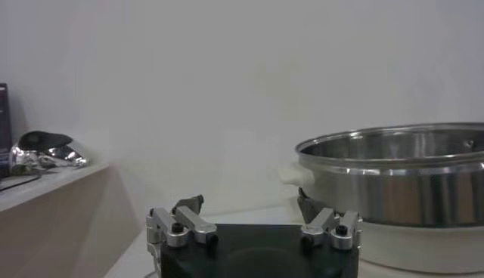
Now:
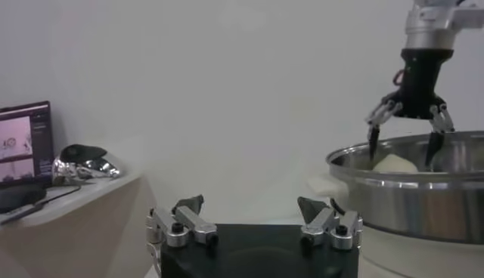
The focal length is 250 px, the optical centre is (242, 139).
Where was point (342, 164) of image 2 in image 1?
[312, 153]
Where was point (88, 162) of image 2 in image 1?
[51, 150]
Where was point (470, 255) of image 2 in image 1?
[422, 238]
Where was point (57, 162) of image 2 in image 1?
[15, 149]
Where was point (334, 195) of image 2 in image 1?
[300, 183]
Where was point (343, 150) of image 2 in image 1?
[313, 140]
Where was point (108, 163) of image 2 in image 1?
[74, 151]
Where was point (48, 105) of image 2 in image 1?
[4, 88]
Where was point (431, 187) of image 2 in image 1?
[391, 174]
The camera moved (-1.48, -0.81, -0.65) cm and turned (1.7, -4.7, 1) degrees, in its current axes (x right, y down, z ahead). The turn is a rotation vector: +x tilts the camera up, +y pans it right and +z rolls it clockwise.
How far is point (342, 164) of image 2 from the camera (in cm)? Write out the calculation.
Match in image 1: (312, 153)
Lens distortion: small
With the camera's turn undone = (312, 153) rotated by (-1.7, 4.7, -1) degrees = (335, 159)
Disparity in x = 335 − 342 = -7 px, too small to triangulate
Depth ≈ 44.8 cm
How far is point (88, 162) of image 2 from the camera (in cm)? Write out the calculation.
Match in image 1: (51, 150)
Lens distortion: small
With the camera's turn undone = (51, 150) rotated by (-1.7, 4.7, -1) degrees = (82, 160)
Disparity in x = 82 − 88 = -6 px, too small to triangulate
Depth ≈ 68.8 cm
